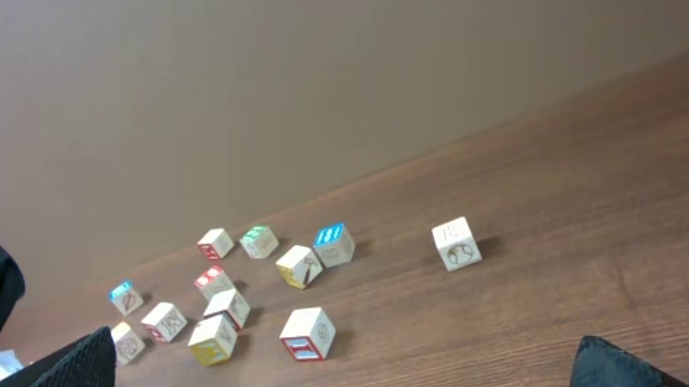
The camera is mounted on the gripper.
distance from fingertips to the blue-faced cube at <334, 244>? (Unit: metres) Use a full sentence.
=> Measured at the fingertips, my distance to the blue-faced cube at <334, 244> is 0.380 metres.
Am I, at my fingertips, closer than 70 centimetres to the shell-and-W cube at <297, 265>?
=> yes
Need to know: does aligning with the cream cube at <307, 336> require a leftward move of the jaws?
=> yes
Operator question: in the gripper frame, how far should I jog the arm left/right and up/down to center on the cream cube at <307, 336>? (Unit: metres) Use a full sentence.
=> The in-plane displacement from the gripper axis to the cream cube at <307, 336> amounts to 0.029 metres left and 0.187 metres down.
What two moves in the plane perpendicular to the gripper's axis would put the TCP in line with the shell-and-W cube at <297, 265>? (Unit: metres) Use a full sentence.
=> In the gripper's own frame, pointing the fingers straight at the shell-and-W cube at <297, 265> calls for a shift of 0.048 metres left and 0.197 metres down.
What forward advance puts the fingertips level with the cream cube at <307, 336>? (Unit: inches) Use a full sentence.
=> The approach depth from the fingertips to the cream cube at <307, 336> is about 8.3 inches.
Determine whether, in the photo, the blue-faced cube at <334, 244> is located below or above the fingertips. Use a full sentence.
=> In the photo, the blue-faced cube at <334, 244> is above the fingertips.
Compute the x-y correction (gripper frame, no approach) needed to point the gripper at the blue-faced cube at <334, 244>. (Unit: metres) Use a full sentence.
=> Aligning the claw with the blue-faced cube at <334, 244> in the end effector's frame takes 0.012 metres left and 0.180 metres down.
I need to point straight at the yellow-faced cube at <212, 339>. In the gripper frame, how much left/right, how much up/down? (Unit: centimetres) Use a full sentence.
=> The alignment correction needed for the yellow-faced cube at <212, 339> in the gripper's frame is 11.9 centimetres left and 23.1 centimetres down.
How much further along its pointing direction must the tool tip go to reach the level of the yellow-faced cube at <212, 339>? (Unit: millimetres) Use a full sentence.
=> Counting only the direction the gripper points, the yellow-faced cube at <212, 339> is ahead of the jaw tips by 255 millimetres.
